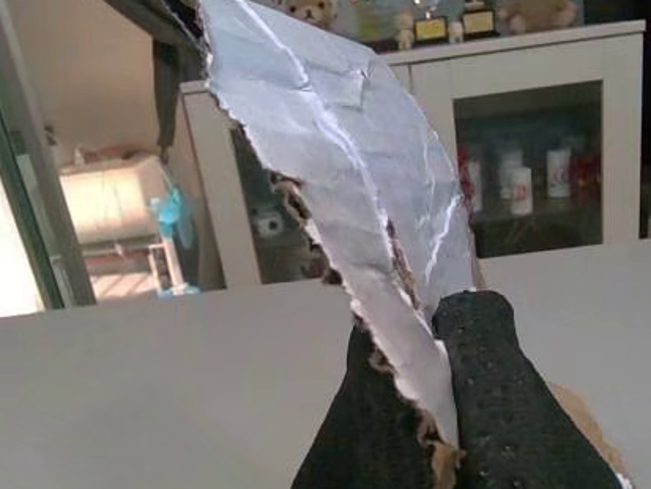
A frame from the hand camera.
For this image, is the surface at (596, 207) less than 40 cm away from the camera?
No.
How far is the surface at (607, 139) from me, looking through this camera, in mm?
Maybe 953 mm.
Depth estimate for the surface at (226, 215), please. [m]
The surface at (226, 215) sits about 1.013 m away.
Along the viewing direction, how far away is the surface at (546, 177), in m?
Estimated at 1.008 m.
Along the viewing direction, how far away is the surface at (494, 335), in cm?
Depth: 7.8 cm.
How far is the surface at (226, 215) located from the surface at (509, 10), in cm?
Roughly 60.1 cm in a straight line.
